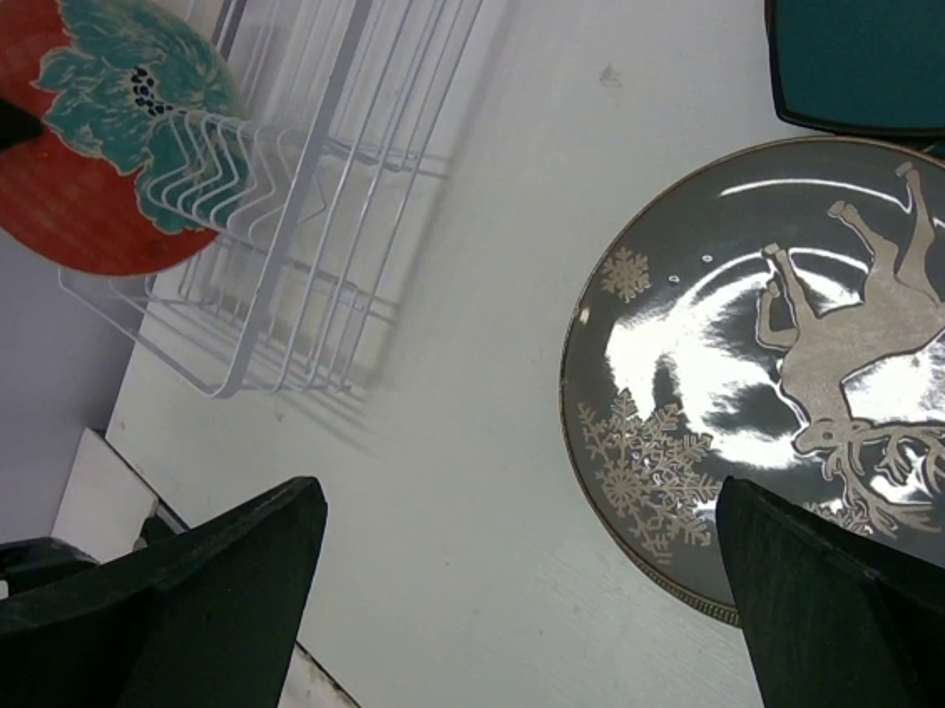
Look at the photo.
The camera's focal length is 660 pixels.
Q: Relative to the gripper, how far over to the left or right is the dark teal plate at (907, 59)? Give it in inches. Use a full sentence.
A: To line the gripper up with the dark teal plate at (907, 59), it needs to move 6.4 in to the right.
